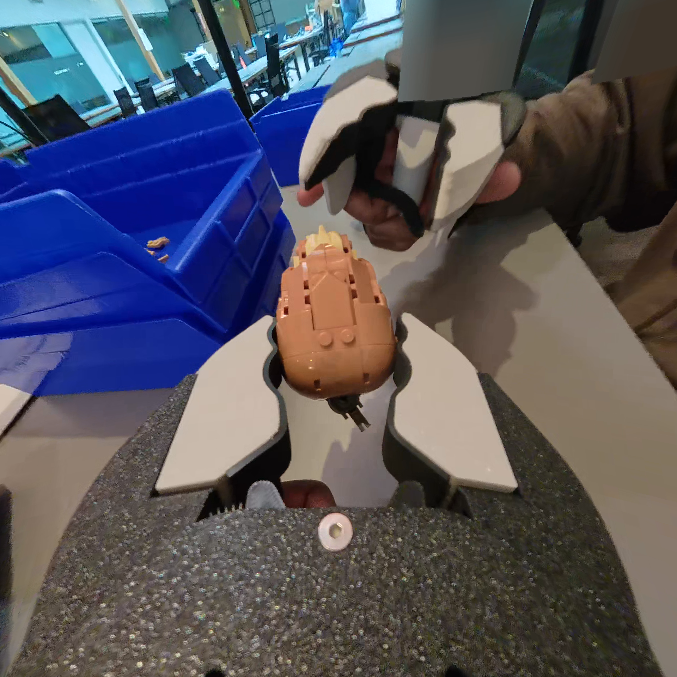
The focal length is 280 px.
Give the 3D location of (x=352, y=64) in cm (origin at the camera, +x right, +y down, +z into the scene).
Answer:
(11.0, -221.0, 229.3)

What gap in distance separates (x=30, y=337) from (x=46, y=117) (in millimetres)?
3252

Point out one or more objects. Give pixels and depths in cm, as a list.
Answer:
- brown brick-built model (333, 322): 10.3 cm
- grey table (531, 384): 20.4 cm

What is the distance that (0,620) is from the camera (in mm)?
182

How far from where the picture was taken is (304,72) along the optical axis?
4882 mm

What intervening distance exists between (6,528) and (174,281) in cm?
25.3

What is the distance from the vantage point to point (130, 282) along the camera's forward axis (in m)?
0.160

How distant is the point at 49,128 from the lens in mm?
2158

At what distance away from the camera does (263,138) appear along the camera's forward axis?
2.225 feet

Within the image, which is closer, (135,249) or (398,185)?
(135,249)

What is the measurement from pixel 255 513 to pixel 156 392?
0.282 meters

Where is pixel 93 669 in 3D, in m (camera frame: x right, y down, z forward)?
(-0.032, 0.043, 0.037)

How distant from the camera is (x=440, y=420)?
7.5cm

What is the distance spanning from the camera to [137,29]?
495.3cm

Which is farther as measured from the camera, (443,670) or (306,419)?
(306,419)

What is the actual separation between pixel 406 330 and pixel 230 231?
16.9cm

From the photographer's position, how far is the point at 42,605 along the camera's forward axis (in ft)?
0.146

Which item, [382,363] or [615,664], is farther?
[382,363]
